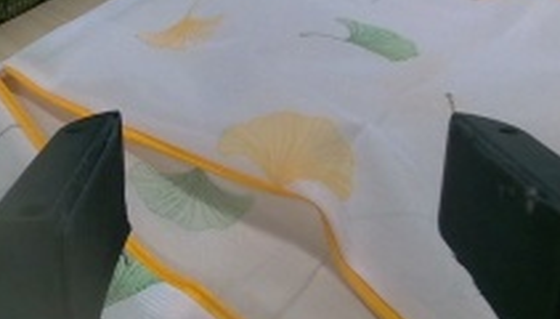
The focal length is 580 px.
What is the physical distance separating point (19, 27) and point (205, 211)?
0.21m

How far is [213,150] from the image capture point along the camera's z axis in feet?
0.82

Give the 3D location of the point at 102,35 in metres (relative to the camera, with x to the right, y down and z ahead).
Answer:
(-0.102, -0.071, 0.321)

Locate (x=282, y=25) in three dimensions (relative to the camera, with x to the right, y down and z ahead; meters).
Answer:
(0.001, -0.075, 0.319)

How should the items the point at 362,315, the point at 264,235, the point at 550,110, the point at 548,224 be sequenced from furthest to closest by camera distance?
the point at 550,110, the point at 264,235, the point at 362,315, the point at 548,224

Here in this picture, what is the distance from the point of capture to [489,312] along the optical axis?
190mm

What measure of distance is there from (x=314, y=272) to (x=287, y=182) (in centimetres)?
4.2

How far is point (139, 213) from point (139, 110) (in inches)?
2.47

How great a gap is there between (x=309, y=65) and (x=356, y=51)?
2.6 centimetres

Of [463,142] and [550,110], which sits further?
[550,110]

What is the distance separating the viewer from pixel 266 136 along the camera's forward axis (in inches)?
10.02

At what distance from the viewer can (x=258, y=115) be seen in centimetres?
26.6

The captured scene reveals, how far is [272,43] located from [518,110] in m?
0.12

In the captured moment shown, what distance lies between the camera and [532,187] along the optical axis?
77 mm

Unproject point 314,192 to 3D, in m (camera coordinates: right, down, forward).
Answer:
(0.013, 0.013, 0.230)

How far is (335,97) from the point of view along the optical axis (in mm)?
273

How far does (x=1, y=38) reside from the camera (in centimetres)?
34.0

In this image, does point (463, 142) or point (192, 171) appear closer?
point (463, 142)

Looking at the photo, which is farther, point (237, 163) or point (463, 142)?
point (237, 163)

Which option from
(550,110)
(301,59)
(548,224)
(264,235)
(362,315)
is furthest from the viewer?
(301,59)

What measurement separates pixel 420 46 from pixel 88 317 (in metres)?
0.25

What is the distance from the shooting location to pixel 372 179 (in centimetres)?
23.3

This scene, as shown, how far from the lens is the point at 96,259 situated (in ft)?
0.27
